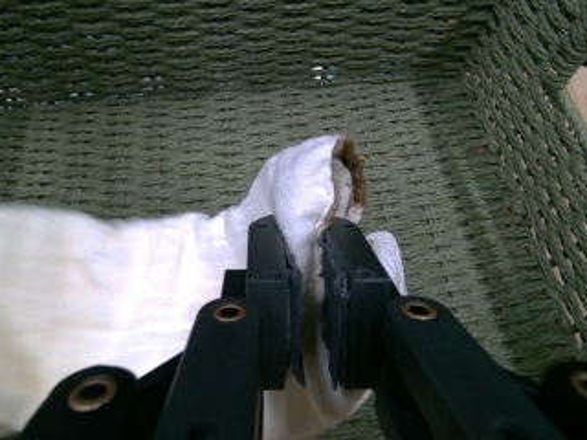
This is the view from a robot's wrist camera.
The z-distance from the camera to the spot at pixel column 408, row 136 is 0.298 m.
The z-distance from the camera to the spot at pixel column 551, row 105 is 0.241 m.
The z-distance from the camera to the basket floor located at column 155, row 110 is 0.295 m.
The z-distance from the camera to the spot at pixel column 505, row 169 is 0.283 m.
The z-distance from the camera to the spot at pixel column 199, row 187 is 0.268 m.
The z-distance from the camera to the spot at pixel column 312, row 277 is 0.084 m.
